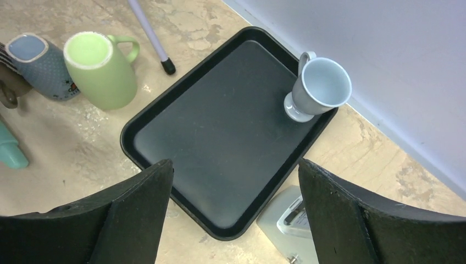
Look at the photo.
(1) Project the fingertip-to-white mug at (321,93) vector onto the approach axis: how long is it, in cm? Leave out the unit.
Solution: 25.3
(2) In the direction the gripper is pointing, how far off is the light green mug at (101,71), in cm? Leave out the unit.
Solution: 18.5
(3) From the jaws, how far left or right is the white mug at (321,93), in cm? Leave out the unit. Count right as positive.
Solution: +14.8
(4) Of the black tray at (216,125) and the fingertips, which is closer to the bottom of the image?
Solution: the fingertips
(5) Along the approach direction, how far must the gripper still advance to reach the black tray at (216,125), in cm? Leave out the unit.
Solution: 21.4
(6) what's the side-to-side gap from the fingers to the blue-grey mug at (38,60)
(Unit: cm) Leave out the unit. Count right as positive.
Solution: -25.0
